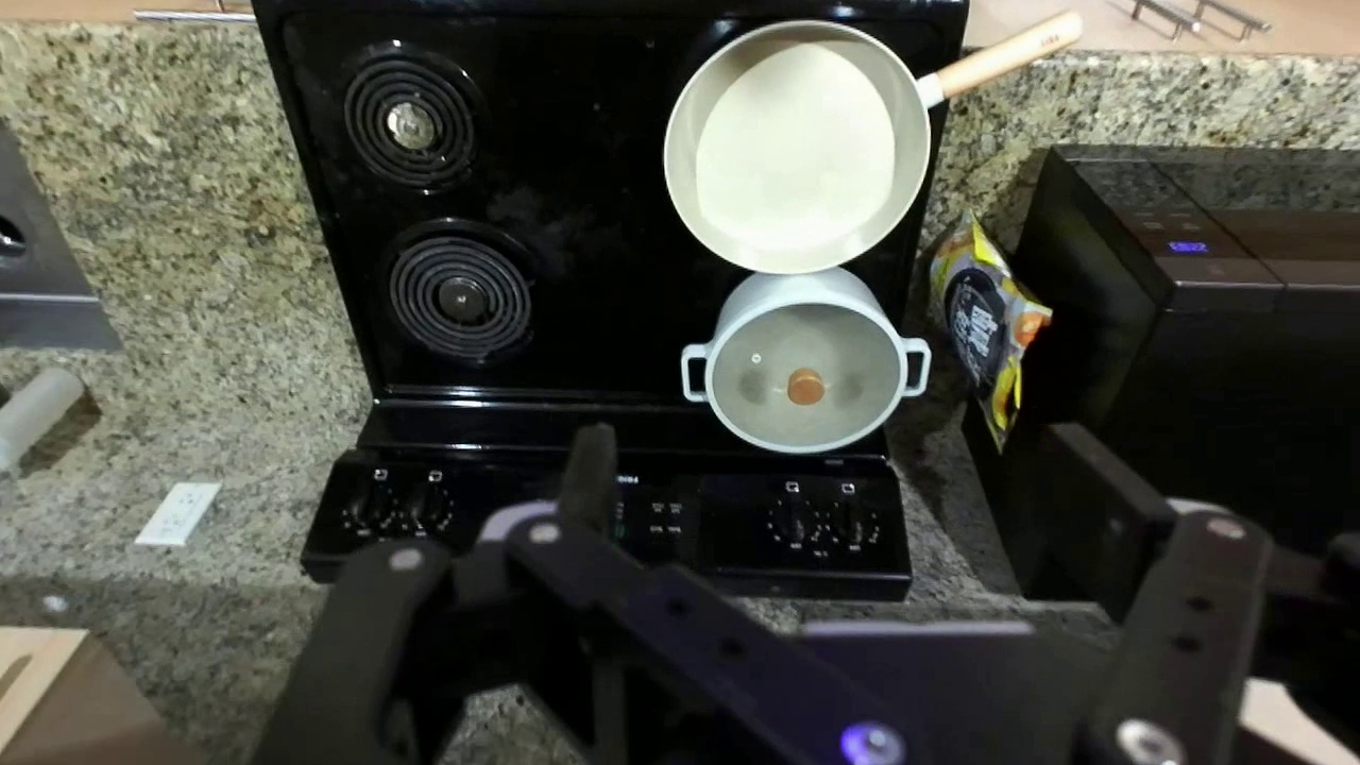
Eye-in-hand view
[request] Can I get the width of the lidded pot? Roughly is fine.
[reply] About 256 mm.
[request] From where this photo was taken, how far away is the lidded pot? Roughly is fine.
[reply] I'd estimate 961 mm.
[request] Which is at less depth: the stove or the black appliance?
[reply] the black appliance
